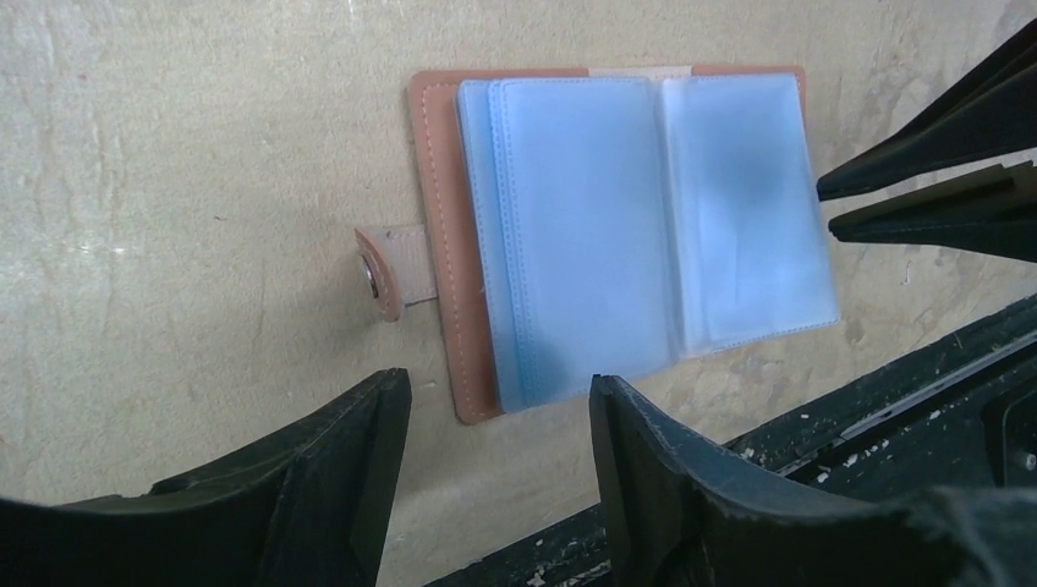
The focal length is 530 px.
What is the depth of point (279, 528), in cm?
7.2
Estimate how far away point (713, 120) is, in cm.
18.6
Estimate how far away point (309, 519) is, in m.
0.081
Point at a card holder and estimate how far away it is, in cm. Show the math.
Position in the image: (653, 250)
Edge pixels: (628, 77), (669, 364)
Apparent size = sqrt((669 - 628)^2 + (364 - 77)^2) = 290 px
Real size ≈ 9.8 cm
Distance from the camera = focal length * real size / apparent size = 530 * 9.8 / 290 = 17.9 cm
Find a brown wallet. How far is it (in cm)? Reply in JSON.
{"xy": [422, 263], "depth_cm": 15.5}
